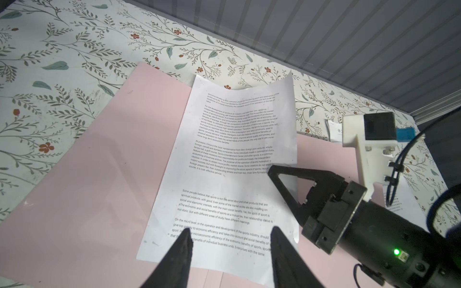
**How far off is the white printed sheet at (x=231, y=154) from whoever took this picture?
[A] 22.4 inches
[B] 3.1 inches
[C] 11.6 inches
[D] 6.0 inches**
C

**Tell me the sideways distance I'd have to cover to line up with the white printed sheet.**
0.2 inches to the right

